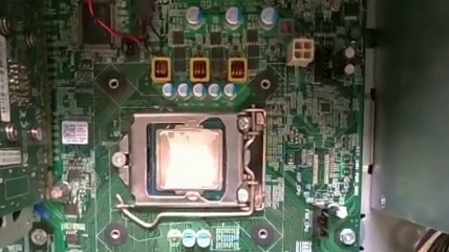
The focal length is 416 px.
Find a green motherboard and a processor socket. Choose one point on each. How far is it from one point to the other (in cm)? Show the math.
Green motherboard: pixel (305, 137), depth ≈ 20.9 cm
Processor socket: pixel (189, 159), depth ≈ 20.4 cm
Offset in the image plane ≈ 6.0 cm
Depth offset = 20.9 - 20.4 = 0.5 cm
Total distance = √(offset in the image plane² + depth offset²) = √(6.0² + 0.5²) = 6.0 cm
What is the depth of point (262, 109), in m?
0.205
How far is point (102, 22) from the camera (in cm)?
20.2
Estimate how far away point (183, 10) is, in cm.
20.3
